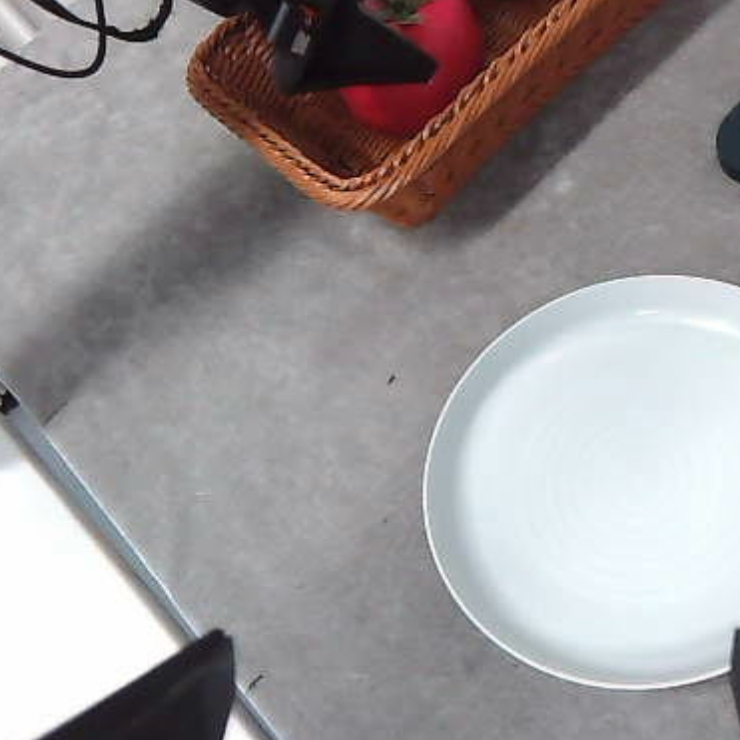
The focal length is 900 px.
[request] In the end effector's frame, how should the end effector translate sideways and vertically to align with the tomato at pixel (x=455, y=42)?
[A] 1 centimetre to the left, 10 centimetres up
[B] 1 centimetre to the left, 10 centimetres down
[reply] A
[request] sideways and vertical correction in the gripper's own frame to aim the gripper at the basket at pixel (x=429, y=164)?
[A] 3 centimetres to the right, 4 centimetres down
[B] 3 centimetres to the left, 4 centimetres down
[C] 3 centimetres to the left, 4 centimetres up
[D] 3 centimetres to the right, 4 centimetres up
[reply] C
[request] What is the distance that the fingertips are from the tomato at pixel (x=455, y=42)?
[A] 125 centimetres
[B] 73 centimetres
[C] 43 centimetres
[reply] C
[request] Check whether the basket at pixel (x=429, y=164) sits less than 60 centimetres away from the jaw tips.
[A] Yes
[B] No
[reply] A
